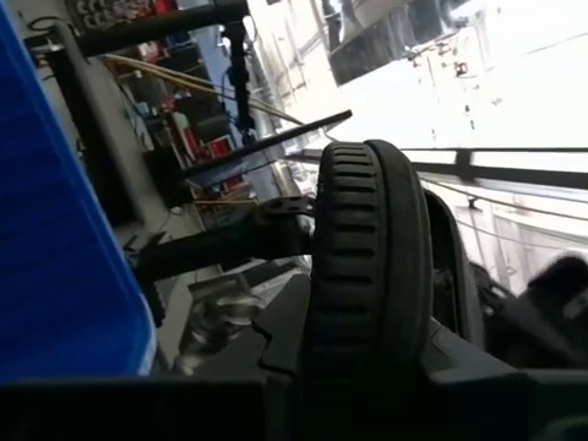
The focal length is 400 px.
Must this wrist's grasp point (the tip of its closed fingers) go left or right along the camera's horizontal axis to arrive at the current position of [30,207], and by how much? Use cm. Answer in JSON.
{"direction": "left", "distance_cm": 25.7}

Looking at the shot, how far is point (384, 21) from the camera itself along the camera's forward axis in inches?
113.32

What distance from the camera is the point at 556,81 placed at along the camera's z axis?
207.8cm

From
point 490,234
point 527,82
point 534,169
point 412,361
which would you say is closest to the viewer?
point 412,361

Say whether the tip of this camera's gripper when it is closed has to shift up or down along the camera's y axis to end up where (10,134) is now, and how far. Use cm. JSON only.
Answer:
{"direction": "up", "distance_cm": 9.8}

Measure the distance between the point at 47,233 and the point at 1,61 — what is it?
0.155 meters

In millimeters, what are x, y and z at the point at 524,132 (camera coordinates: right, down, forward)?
(1392, -528, 2373)

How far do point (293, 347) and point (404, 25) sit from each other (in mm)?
3021

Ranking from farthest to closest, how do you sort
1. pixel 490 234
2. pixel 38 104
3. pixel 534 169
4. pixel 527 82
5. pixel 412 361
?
pixel 490 234, pixel 527 82, pixel 534 169, pixel 38 104, pixel 412 361

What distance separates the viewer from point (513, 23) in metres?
2.192

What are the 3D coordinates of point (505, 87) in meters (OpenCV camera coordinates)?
(1.285, -0.809, 2.397)

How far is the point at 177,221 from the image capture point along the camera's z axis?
1.219 metres

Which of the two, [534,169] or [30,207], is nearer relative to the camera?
[30,207]

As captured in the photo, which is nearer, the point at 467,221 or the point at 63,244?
the point at 63,244

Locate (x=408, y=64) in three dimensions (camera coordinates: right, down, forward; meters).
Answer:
(0.886, -1.209, 3.066)

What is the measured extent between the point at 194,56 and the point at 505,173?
3.607 metres

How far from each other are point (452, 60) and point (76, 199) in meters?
2.851

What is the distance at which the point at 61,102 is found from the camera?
2.647 ft

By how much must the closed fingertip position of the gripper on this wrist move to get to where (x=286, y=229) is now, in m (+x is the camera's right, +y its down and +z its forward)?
(-0.021, -0.008, 0.414)

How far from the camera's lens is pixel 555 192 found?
146.9 centimetres

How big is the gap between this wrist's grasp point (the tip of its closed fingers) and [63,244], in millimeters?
358

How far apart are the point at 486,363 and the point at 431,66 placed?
318.2 cm

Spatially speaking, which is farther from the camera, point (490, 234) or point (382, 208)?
point (490, 234)

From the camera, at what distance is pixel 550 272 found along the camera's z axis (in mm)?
277

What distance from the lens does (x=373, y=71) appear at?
3.347 m

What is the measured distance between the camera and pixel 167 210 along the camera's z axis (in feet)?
3.618
